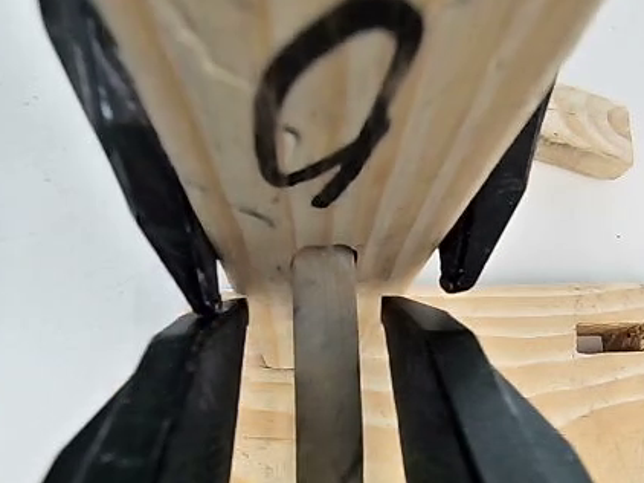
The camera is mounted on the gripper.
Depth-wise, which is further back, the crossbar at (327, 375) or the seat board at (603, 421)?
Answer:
The seat board
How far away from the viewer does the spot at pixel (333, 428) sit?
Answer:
0.080 metres
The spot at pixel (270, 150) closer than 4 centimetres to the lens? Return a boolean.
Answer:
False
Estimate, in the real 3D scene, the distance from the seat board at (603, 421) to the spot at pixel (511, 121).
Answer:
0.158 metres
